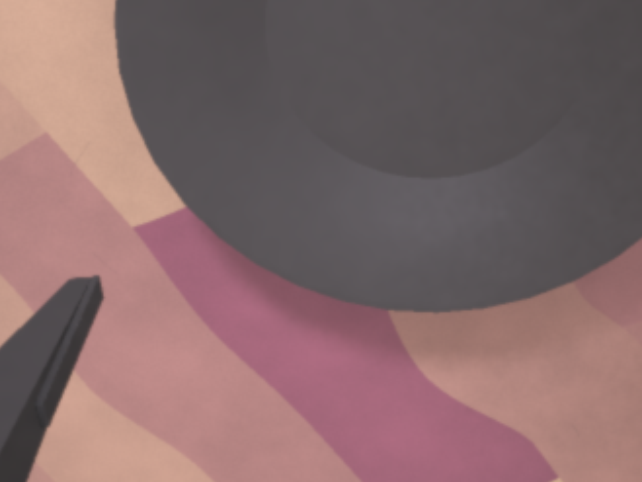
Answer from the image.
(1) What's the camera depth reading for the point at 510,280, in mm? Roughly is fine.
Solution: That's 268 millimetres.
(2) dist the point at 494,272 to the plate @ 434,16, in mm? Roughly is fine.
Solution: About 74 millimetres apart.
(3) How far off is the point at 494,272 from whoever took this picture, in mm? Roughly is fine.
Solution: 268 millimetres or so.
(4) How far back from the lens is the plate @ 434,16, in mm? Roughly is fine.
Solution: 242 millimetres.
